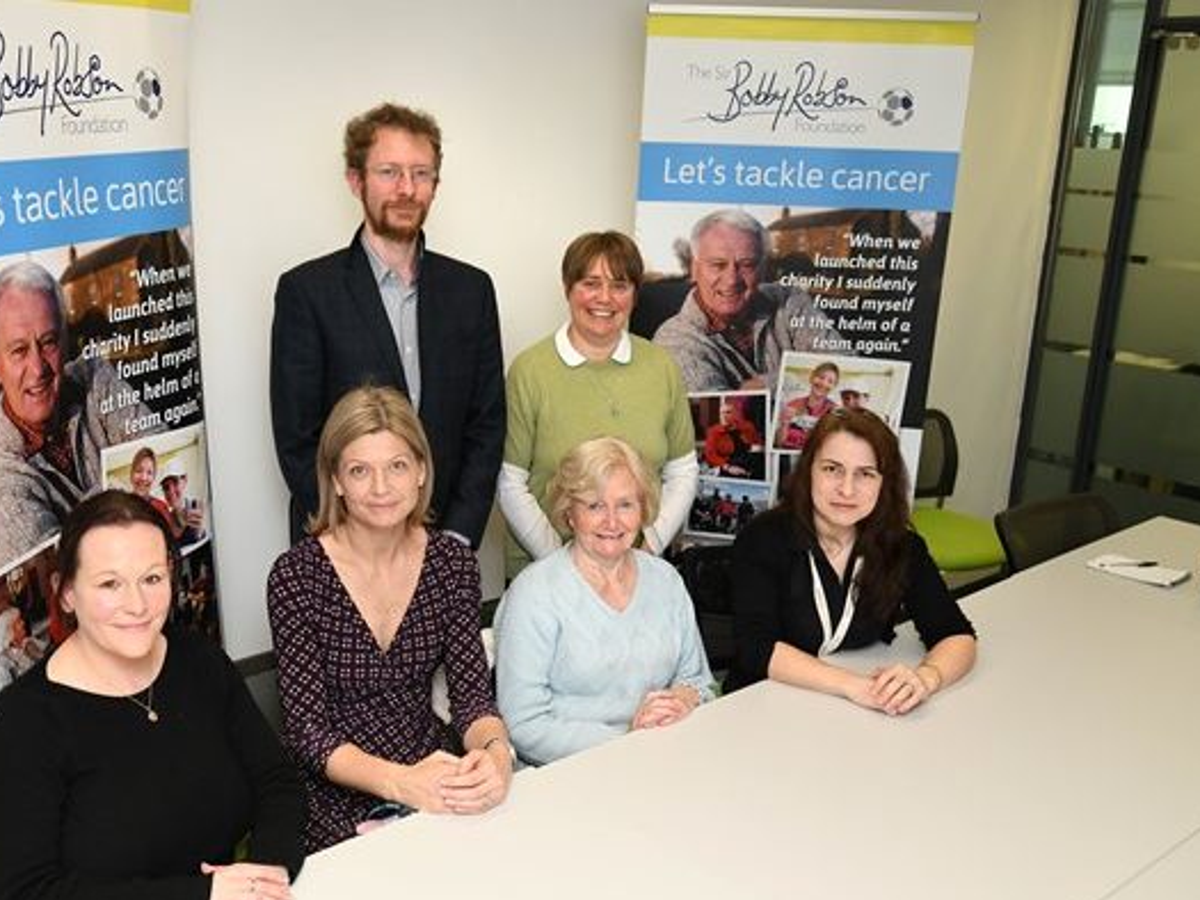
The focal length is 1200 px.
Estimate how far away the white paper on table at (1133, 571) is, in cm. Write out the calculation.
Edges: (1093, 558), (1185, 582)
Actual span ≈ 26.8 cm
Apparent span = √((1185 - 1093)² + (582 - 558)²) = 95 px
Distance = focal length × actual span / apparent span = 1200 × 26.8 / 95 = 338.5 cm
